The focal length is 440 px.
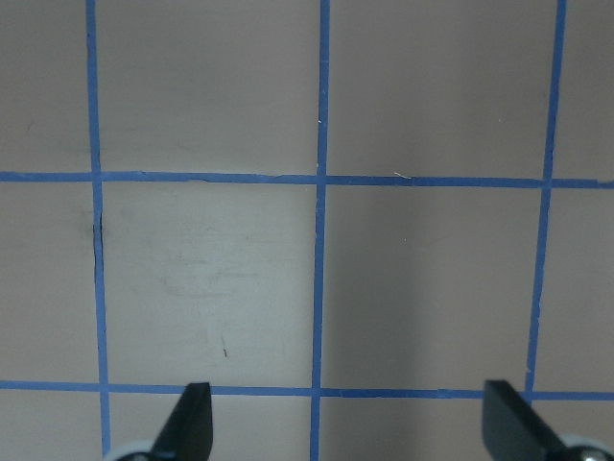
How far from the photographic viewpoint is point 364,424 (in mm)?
506

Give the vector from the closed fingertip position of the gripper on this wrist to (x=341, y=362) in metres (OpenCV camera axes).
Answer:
(0.022, 0.090, 0.336)

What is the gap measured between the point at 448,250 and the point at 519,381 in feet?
0.567

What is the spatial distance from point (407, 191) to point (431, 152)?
0.158 ft

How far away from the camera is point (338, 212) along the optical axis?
18.78 inches

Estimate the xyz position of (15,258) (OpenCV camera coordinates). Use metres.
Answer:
(-0.324, 0.032, 0.484)

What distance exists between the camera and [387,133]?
467mm

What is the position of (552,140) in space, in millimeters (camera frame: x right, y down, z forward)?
(254, -94, 467)

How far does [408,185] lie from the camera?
473mm

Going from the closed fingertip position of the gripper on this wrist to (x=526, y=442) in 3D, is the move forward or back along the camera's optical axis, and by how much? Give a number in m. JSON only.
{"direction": "back", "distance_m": 0.044}

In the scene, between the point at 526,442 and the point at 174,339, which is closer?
the point at 526,442

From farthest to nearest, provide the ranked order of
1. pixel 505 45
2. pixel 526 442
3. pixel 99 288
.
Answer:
pixel 99 288 > pixel 505 45 > pixel 526 442

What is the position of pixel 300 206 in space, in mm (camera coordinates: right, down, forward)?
(-11, -24, 477)

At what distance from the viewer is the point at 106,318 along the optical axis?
19.37 inches

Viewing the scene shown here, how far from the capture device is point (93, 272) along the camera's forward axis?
0.486m

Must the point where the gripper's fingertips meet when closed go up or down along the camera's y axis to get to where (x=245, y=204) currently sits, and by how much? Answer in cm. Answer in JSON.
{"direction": "up", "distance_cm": 8.6}

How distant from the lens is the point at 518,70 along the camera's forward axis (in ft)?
1.506

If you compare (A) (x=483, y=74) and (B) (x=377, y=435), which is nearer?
(A) (x=483, y=74)

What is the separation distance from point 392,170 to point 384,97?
7.6cm

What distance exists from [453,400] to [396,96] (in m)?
0.341

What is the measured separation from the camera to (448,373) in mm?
498

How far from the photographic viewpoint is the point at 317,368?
0.498 metres

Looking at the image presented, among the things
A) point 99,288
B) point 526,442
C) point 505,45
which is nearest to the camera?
point 526,442

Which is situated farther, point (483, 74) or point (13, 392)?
point (13, 392)

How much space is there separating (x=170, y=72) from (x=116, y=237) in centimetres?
18.5

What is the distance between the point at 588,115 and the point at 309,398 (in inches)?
16.87

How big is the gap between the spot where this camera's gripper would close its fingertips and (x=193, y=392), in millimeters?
54
